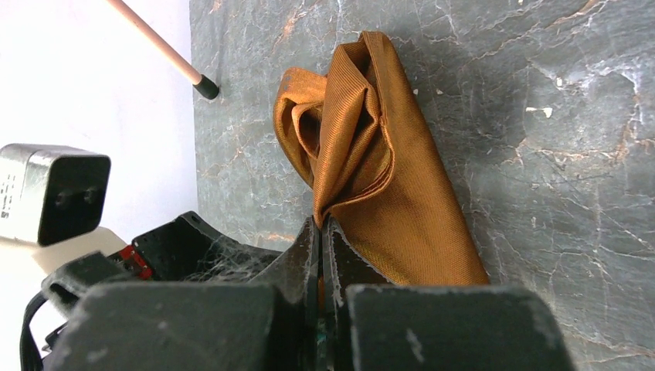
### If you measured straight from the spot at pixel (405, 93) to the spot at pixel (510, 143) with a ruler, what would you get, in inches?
about 1.9 in

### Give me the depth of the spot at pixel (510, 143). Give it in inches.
about 5.2 in

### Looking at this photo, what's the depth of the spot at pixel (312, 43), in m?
about 0.229 m

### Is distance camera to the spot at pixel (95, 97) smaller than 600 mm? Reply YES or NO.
YES

